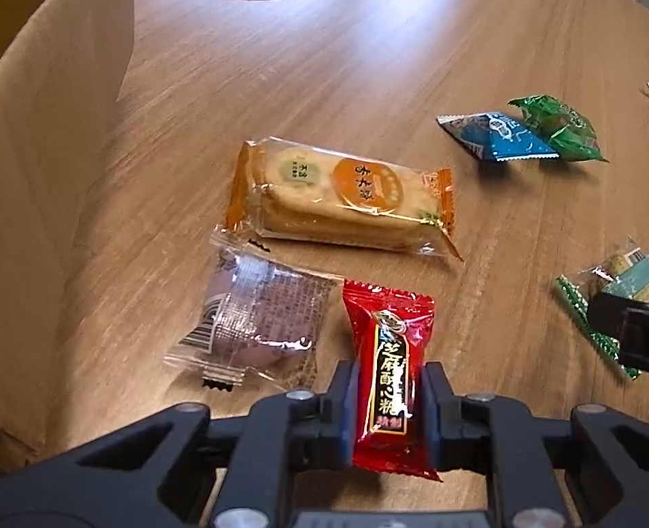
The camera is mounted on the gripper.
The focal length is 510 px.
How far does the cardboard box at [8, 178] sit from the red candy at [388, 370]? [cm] 12.0
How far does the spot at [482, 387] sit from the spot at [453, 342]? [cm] 2.3
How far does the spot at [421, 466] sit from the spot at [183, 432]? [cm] 7.9
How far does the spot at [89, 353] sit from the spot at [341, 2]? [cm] 32.5
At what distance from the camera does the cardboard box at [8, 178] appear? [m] 0.107
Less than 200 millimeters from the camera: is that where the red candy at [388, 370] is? yes
